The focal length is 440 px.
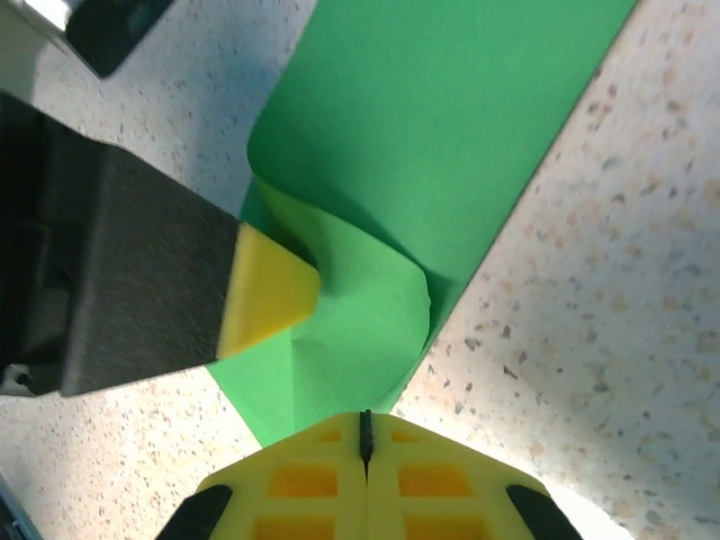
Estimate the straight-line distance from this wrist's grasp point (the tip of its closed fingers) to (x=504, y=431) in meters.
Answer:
0.040

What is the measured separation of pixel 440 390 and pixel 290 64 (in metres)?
0.126

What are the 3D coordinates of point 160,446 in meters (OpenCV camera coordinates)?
(-0.102, 0.086, 0.220)

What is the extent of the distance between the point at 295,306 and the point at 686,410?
9.8 centimetres

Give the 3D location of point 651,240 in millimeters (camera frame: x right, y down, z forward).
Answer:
(62, -7, 93)

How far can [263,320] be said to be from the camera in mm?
120

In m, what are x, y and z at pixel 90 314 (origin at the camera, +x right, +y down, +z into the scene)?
(-0.061, 0.009, 0.098)

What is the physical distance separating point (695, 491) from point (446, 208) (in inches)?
3.28

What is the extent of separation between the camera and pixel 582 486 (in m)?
0.101

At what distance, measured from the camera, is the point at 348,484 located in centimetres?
6.4

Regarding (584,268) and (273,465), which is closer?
(273,465)

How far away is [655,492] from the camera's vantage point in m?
0.092

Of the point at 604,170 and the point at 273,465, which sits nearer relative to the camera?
the point at 273,465

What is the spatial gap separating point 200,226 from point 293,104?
2.99 inches

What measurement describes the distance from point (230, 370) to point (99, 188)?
0.104 metres

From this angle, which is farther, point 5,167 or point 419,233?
point 419,233

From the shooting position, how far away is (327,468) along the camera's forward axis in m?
0.071

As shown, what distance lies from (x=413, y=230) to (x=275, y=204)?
0.200 feet

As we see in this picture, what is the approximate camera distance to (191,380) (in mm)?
202

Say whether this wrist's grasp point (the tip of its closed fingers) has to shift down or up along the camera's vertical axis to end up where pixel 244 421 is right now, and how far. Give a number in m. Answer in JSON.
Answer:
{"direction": "down", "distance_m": 0.024}

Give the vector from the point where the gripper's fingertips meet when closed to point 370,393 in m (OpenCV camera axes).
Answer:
(0.001, 0.002, 0.043)

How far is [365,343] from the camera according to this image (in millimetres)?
137

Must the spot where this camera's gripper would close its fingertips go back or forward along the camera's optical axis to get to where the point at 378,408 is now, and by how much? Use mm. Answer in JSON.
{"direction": "forward", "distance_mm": 43}

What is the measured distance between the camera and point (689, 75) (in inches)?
3.50

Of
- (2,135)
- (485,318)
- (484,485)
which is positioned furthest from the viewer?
(485,318)

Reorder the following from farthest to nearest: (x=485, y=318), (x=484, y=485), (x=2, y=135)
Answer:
(x=485, y=318) → (x=2, y=135) → (x=484, y=485)

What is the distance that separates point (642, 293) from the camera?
0.308 feet
